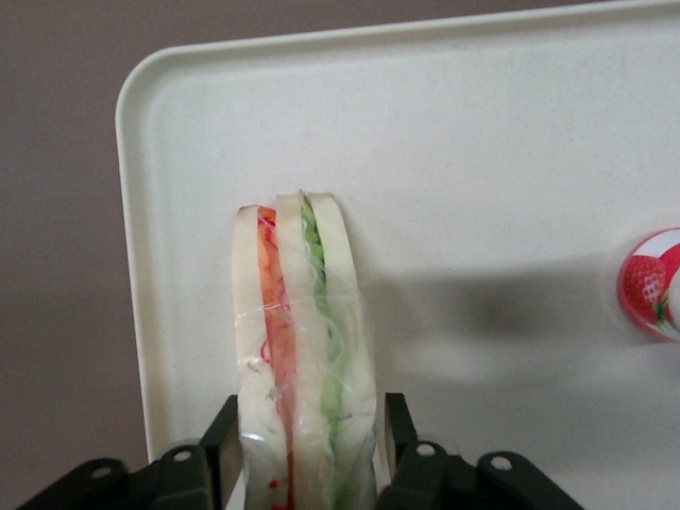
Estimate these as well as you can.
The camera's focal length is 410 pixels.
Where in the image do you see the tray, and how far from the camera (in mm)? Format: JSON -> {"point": [477, 139], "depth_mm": 184}
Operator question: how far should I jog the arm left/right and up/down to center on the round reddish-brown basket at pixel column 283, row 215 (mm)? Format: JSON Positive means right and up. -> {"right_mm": null, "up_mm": null}
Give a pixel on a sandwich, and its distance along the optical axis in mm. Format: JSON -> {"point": [304, 308], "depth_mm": 143}
